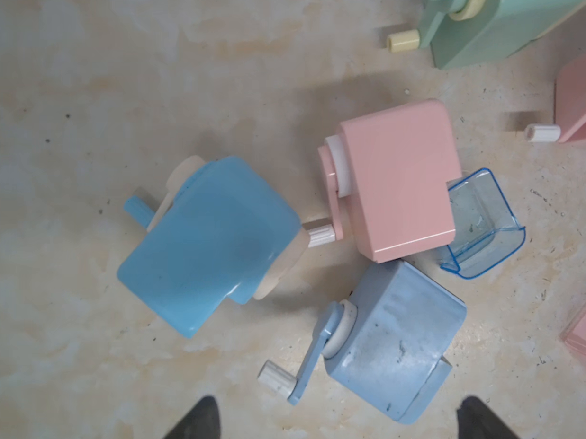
Operator: how far left or right do the fingers have to go to be in line with the pale blue sharpener at (204, 258)
Spell it out.
Robot: Left six centimetres.
Operator: Along the direction of approach, how far does the pale blue sharpener at (204, 258) lie ahead of the tips? Spell it out.
Robot: Seven centimetres.
Operator: Align with the light blue pencil sharpener at (384, 334): left or right?
Robot: Right.
